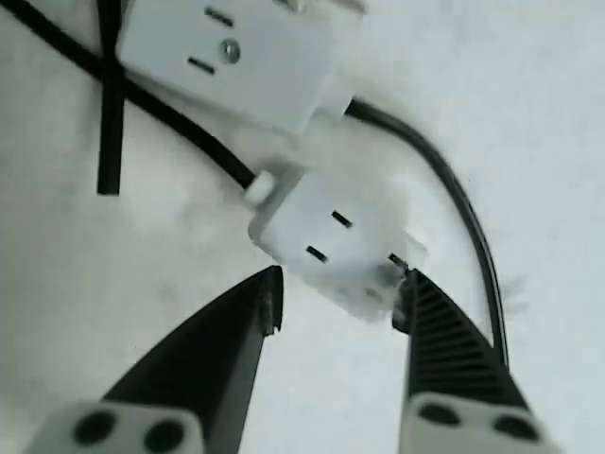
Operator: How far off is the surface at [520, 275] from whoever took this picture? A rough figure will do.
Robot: About 149 mm.
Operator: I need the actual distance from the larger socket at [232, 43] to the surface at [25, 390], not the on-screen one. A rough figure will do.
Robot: About 173 mm.
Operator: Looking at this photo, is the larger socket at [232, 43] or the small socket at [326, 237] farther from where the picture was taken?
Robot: The small socket.
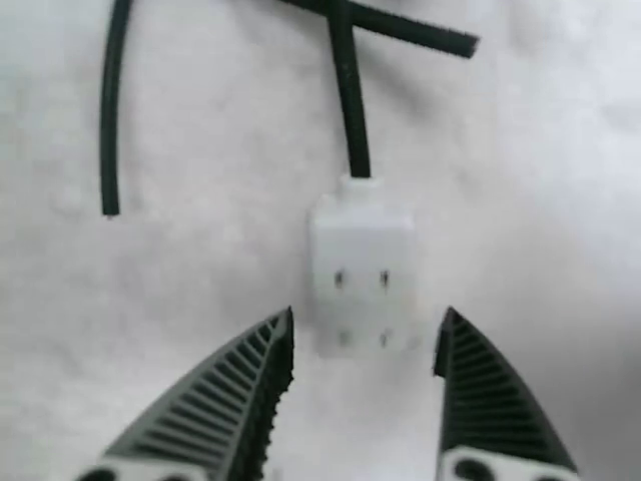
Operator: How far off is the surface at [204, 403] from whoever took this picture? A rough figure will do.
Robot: About 89 mm.
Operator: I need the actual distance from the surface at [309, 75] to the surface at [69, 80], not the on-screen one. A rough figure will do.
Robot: About 63 mm.
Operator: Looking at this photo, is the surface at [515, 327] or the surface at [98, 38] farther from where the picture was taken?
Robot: The surface at [515, 327].
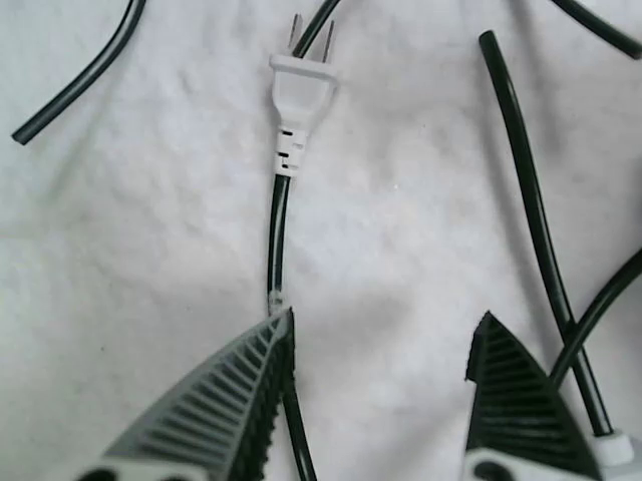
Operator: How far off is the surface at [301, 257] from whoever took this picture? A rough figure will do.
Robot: About 156 mm.
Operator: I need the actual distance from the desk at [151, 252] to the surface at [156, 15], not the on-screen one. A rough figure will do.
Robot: About 87 mm.
